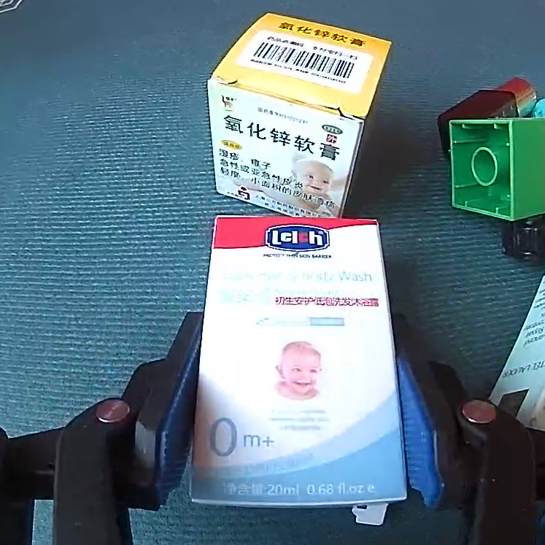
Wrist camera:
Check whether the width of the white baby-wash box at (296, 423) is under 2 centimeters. no
